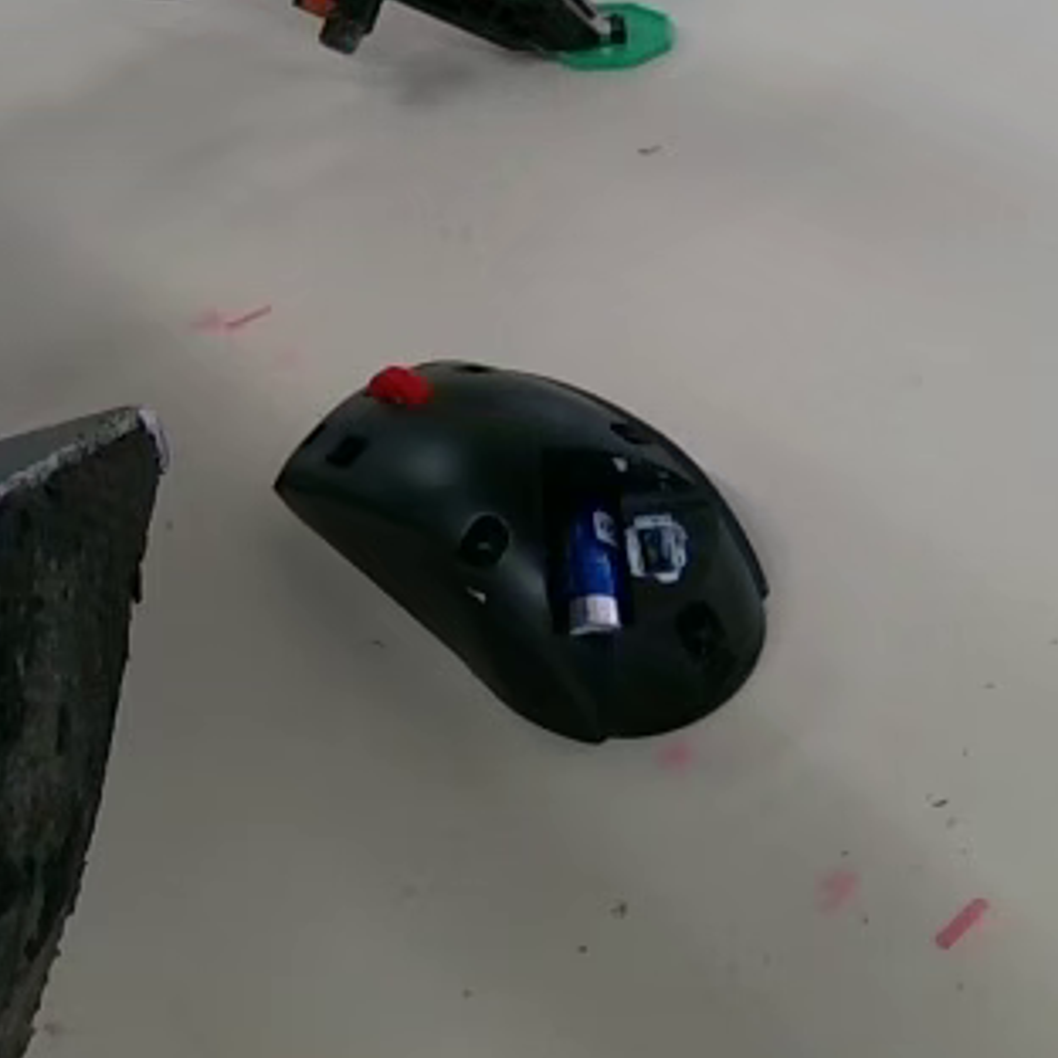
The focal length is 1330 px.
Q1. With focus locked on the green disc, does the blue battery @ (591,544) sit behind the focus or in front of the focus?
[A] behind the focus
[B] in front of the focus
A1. B

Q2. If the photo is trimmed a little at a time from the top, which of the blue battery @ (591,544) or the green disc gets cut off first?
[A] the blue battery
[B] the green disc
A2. B

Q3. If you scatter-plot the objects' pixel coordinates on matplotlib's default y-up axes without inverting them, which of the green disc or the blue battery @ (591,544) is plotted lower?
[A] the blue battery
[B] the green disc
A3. B

